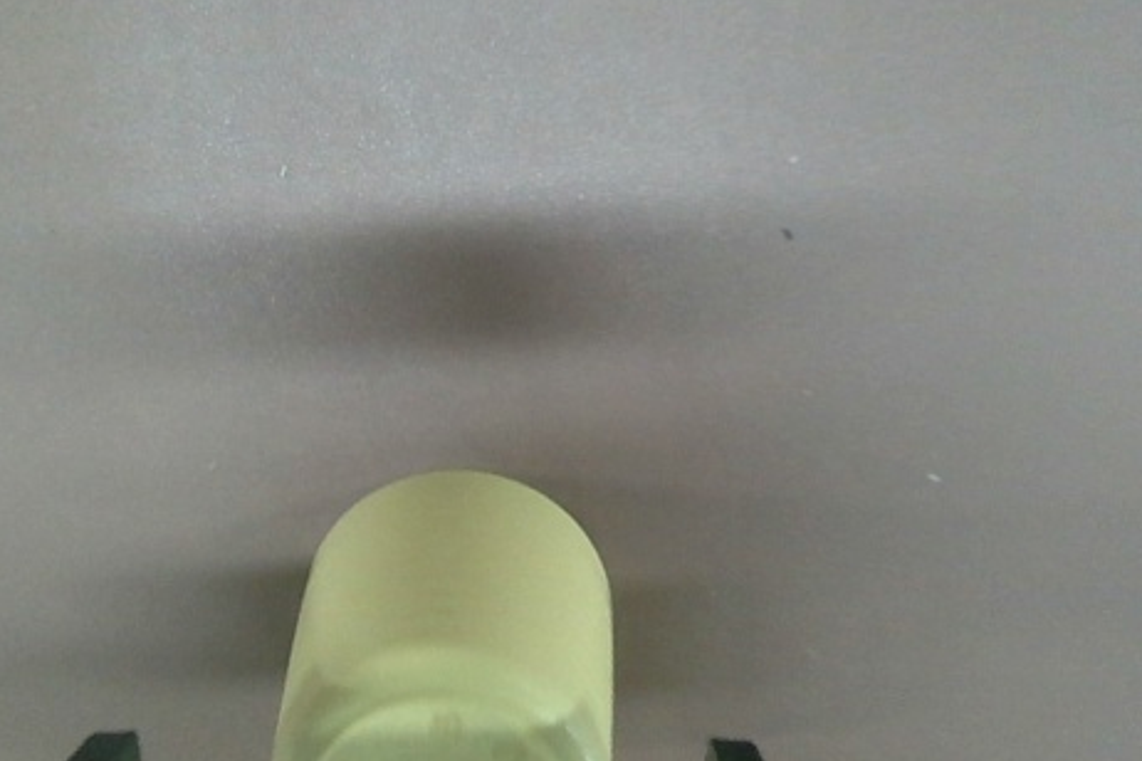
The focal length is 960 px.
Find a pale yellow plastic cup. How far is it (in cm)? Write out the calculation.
Location: (443, 737)
Edge pixels: (283, 704), (609, 722)
Apparent size = √((609 - 283)² + (722 - 704)²) = 326 px
Real size ≈ 5.5 cm
Distance from the camera = focal length · real size / apparent size = 960 · 5.5 / 326 = 16.2 cm
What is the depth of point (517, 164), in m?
0.21
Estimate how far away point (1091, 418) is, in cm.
22.4
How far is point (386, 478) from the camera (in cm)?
22.6
